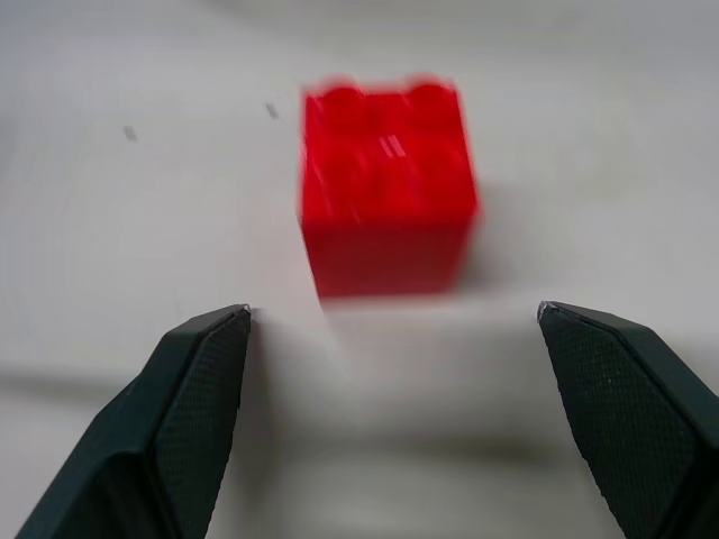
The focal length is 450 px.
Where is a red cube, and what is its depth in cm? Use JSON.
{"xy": [390, 207], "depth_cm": 7.6}
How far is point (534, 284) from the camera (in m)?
0.101
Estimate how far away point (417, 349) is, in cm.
9.7
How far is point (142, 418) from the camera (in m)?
0.060
